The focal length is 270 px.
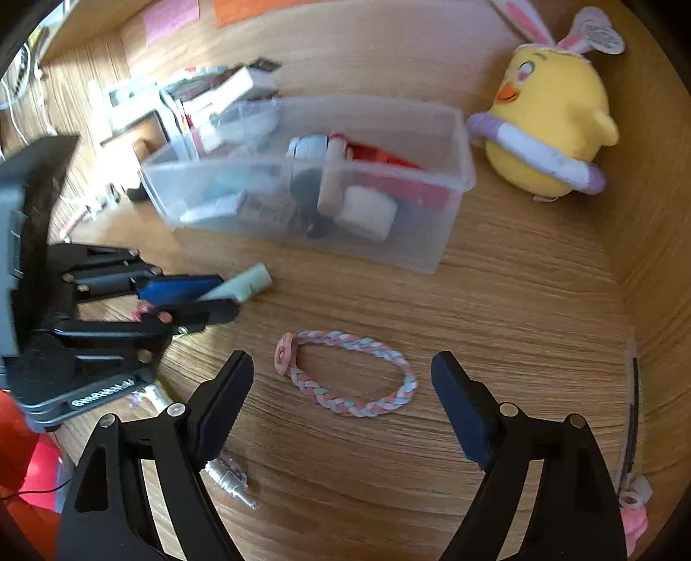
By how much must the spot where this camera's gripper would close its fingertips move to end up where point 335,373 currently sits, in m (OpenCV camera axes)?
(-0.004, 0.010, 0.007)

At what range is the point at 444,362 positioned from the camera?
9.6cm

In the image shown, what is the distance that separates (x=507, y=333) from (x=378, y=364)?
83 mm

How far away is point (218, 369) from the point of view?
14.0 centimetres

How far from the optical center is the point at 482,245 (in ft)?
0.606

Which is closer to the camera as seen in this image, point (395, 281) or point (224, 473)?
point (224, 473)

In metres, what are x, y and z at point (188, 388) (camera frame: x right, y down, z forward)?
(-0.092, 0.061, 0.133)

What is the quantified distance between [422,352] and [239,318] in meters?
0.113

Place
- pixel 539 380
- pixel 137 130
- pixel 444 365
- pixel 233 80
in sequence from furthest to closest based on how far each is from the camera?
pixel 233 80
pixel 137 130
pixel 539 380
pixel 444 365

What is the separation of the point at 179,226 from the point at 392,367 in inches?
9.22

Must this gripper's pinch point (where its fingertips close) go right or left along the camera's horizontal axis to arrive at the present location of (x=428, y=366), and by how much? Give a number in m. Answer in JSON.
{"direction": "right", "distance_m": 0.046}

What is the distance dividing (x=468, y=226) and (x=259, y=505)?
238 millimetres

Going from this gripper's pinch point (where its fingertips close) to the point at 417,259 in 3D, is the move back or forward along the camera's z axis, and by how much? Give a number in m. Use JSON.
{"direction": "forward", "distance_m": 0.035}

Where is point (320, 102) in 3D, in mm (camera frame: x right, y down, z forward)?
(-22, -191, 231)

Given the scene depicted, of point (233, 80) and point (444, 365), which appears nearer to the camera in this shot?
point (444, 365)

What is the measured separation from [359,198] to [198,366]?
5.39 inches

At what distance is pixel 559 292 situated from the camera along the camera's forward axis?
0.495 ft

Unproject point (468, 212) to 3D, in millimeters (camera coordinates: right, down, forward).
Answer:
(112, -65, 210)

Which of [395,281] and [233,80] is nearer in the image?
[395,281]

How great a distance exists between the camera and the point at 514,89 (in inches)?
6.21

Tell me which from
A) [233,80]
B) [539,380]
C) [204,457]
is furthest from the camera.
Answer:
[233,80]

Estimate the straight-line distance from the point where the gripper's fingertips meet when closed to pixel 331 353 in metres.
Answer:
0.016

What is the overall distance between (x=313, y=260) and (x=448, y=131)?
18.4 cm

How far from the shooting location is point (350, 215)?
0.153 m

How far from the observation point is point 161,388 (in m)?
0.123

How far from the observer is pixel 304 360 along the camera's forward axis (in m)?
0.142

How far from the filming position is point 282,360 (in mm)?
138
